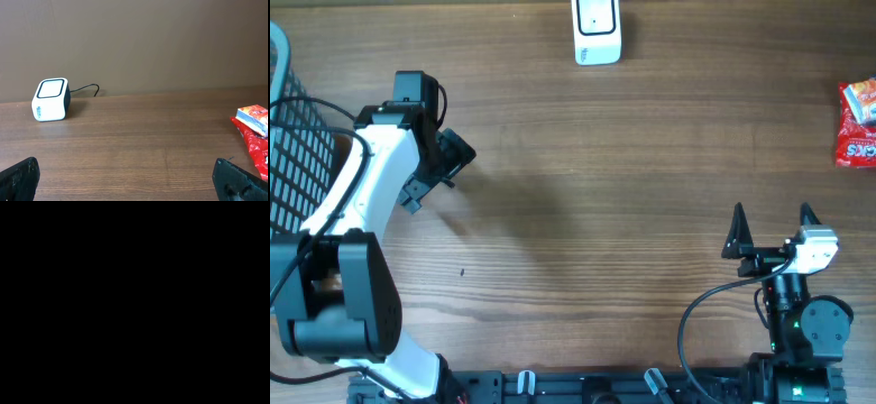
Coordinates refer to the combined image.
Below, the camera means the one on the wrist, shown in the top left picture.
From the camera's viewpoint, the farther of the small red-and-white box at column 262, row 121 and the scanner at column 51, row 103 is the scanner.
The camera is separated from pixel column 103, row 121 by 48 cm.
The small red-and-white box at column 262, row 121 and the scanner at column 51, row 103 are 49 cm apart.
